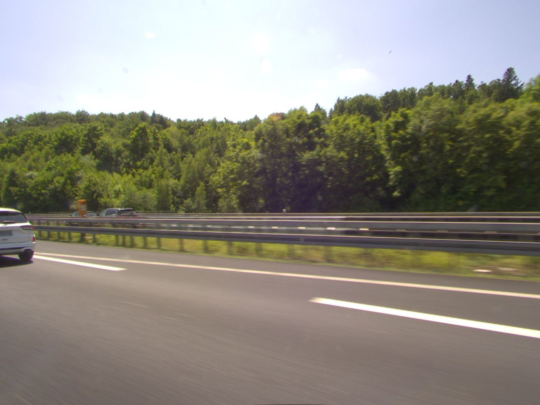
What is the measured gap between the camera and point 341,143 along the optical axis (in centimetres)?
3781

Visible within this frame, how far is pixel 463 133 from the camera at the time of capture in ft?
111

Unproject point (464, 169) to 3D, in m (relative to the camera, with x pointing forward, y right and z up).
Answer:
(32.04, 19.47, 3.21)

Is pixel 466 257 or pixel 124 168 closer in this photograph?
pixel 466 257

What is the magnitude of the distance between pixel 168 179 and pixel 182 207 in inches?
250

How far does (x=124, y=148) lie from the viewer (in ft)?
269

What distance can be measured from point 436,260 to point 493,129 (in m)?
29.2

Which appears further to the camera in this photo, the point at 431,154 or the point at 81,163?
the point at 81,163

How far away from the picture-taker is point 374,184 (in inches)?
1569

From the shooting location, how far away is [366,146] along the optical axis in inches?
1522

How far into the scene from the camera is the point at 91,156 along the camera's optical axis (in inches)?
3062

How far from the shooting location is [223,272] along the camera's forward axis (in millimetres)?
8511

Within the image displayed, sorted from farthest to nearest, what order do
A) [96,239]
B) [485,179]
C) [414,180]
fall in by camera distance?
[414,180] → [485,179] → [96,239]

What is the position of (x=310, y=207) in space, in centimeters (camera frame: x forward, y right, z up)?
(4097, 506, -62)

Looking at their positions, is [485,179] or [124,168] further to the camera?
[124,168]

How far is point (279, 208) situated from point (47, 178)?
51.3m

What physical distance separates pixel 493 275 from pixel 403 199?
34692 millimetres

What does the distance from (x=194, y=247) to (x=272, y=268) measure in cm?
584

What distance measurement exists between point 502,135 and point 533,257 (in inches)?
1120

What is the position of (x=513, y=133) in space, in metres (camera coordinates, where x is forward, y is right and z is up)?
(30.24, 23.18, 6.30)

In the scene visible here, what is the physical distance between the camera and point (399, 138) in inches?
1535

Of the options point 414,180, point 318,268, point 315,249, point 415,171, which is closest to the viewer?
point 318,268

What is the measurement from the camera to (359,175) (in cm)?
4039
